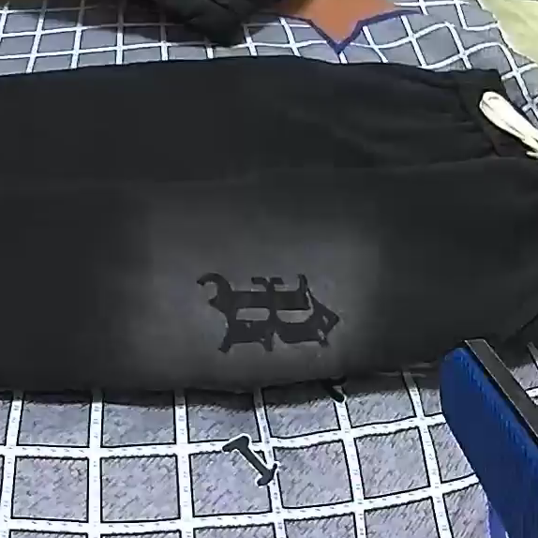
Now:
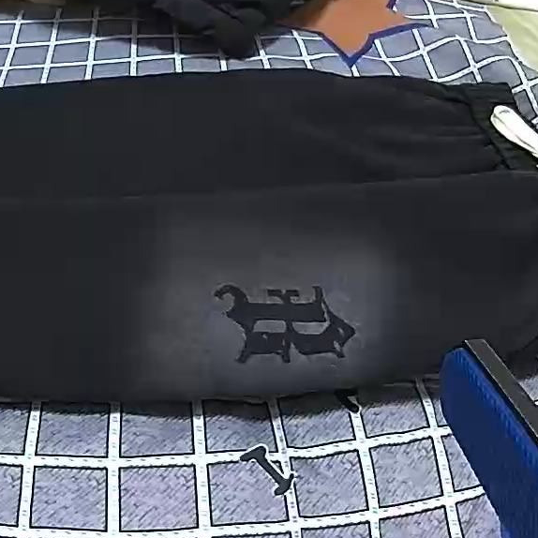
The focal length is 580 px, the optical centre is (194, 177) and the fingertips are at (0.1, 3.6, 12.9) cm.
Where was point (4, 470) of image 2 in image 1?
out of view
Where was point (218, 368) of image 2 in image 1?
[202, 358]
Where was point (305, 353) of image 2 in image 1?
[288, 342]
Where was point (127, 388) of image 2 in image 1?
[111, 378]
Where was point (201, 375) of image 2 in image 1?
[184, 365]
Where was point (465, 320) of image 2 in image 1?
[453, 308]
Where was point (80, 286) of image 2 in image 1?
[63, 275]
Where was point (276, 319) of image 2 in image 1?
[260, 307]
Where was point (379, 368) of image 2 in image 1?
[364, 357]
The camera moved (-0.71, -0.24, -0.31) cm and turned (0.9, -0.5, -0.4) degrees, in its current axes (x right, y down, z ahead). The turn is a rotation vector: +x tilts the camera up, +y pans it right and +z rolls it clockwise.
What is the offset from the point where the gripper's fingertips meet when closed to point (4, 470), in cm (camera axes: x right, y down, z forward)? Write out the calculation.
Same point in image 1: out of view, so can't triangulate
Depth: about 25.1 cm
Right of the camera: about -9.5 cm
Down from the camera: about 14.6 cm
Offset = (right, down, depth) - fingertips = (-9.5, 14.6, 25.1) - (0.1, 3.6, 12.9) = (-9.6, 11.0, 12.2) cm
Between the fingers? no
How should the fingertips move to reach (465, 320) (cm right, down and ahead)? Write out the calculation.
Same point in image 1: (453, 308)
Lens distortion: too large to triangulate
Depth: about 29.2 cm
Right of the camera: about 15.1 cm
Down from the camera: about 8.0 cm
Offset = (right, down, depth) - fingertips = (15.1, 8.0, 29.2) - (0.1, 3.6, 12.9) = (15.0, 4.4, 16.3) cm
Between the fingers? no
